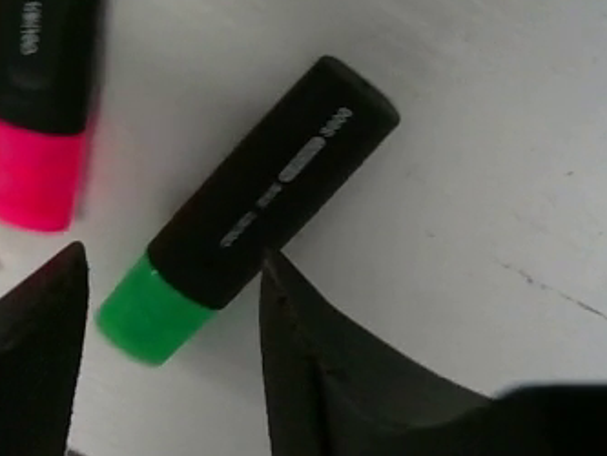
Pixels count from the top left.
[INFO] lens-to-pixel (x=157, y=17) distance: 16.6 centimetres
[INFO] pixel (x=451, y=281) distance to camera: 20.0 centimetres
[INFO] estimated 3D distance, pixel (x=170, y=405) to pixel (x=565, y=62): 16.2 centimetres
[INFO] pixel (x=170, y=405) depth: 24.3 centimetres
